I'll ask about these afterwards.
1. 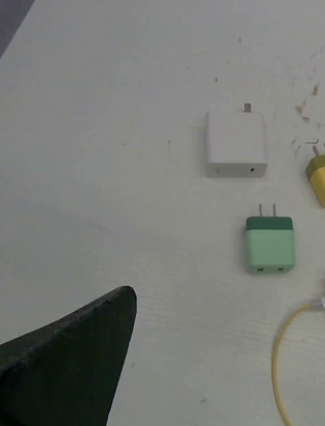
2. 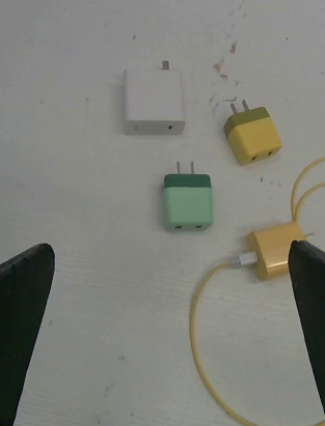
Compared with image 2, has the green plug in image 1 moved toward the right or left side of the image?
right
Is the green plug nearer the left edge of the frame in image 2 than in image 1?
yes
